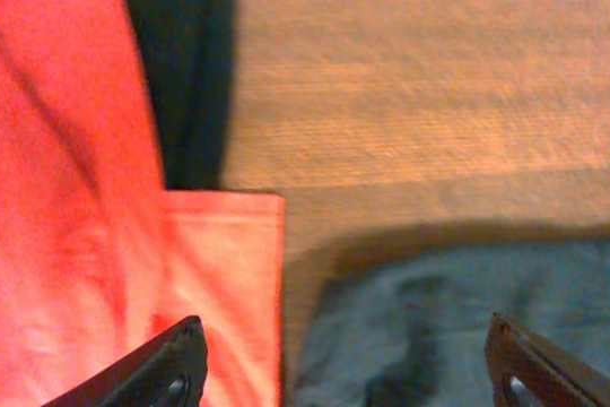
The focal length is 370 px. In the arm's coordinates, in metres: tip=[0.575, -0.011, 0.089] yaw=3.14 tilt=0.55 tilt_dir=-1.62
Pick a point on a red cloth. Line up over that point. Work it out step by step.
Red cloth: pixel (120, 254)
Going straight down, the gripper lands at: (342, 288)
Offset right in the picture ≈ -0.101 m
Offset up in the picture ≈ 0.017 m
Picture right, in the arm's axes = (cos(yaw), sin(yaw)) = (cos(3.14), sin(3.14)) = (-1.000, 0.002)
Picture up, in the arm's axes = (-sin(yaw), cos(yaw)) = (-0.002, -1.000)
Move = offset right * picture right + offset up * picture up = -0.101 * (-1.000, 0.002) + 0.017 * (-0.002, -1.000) = (0.101, -0.017) m
New position = tip + move = (0.575, -0.011) + (0.101, -0.017) = (0.676, -0.028) m
Length of the move = sqrt(0.101^2 + (-0.017)^2) = 0.102 m
Lined up already (within 0.02 m)? 0.102 >= 0.02, so no
